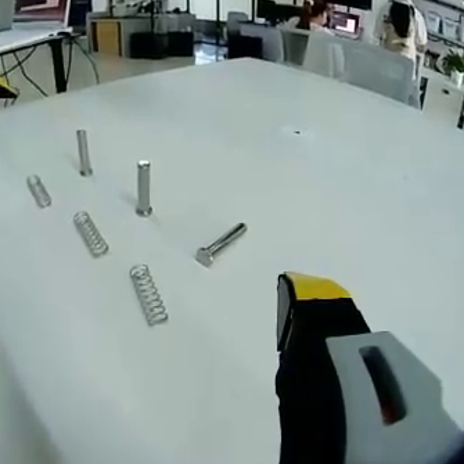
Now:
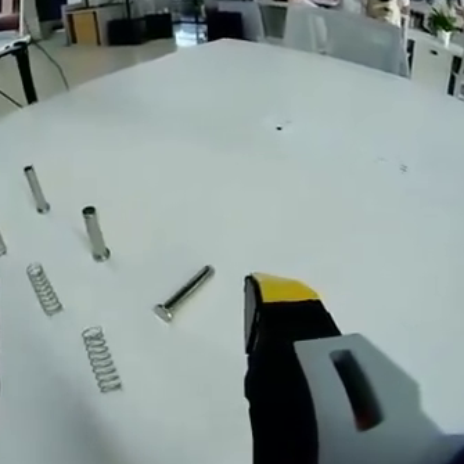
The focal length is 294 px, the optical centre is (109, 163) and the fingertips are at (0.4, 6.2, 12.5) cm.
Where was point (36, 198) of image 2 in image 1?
[82, 161]
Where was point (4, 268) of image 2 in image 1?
[48, 217]
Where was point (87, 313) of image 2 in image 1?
[133, 257]
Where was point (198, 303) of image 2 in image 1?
[233, 253]
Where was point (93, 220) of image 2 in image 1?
[146, 175]
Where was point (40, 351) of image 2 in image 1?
[90, 285]
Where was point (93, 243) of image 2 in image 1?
[140, 198]
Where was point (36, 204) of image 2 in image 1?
[80, 167]
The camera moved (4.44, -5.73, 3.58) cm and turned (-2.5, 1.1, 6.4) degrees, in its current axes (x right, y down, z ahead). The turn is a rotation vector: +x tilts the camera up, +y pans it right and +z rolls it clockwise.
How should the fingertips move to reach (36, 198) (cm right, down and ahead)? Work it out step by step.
Same point in image 1: (82, 161)
Lens distortion: small
With the camera's turn undone = (82, 161) rotated by (2.5, -1.1, -6.4) degrees = (76, 152)
Shift in y = 152 − 198 = -46 px
Pixels from centre = 152 − 163 = -11 px
Depth = (focal length × move down − pixels from centre × move ahead) ÷ shift = (294 × (-5.73) − (-11) × 3.58) ÷ (-46) = (-1684.62 − (-39.38)) ÷ (-46) = -1645.24 ÷ (-46) = 35.8 cm
Right of the camera ≈ -9.1 cm
Down from the camera ≈ 4.4 cm
From the fingertips = (right, down, depth) − fingertips = (-9.1, 4.4, 35.8) − (0.4, 6.2, 12.5) = (-9.5, -1.8, 23.3) cm
Between the fingers? no
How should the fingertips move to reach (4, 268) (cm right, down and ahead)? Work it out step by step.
Same point in image 1: (48, 217)
Lens distortion: too large to triangulate
Estimated depth ≈ 28.3 cm
Right of the camera ≈ -11.1 cm
Down from the camera ≈ 11.1 cm
From the fingertips = (right, down, depth) − fingertips = (-11.1, 11.1, 28.3) − (0.4, 6.2, 12.5) = (-11.5, 4.9, 15.8) cm
Between the fingers? no
